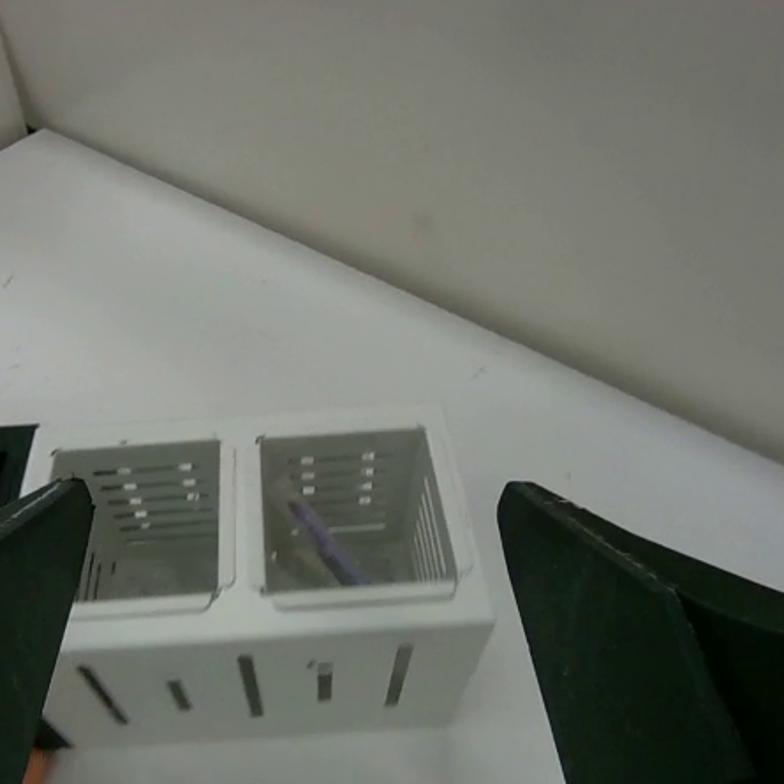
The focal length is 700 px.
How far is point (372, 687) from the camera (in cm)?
29.8
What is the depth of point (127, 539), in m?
0.361
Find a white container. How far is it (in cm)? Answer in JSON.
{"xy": [203, 635], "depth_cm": 25.3}
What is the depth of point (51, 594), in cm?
12.9
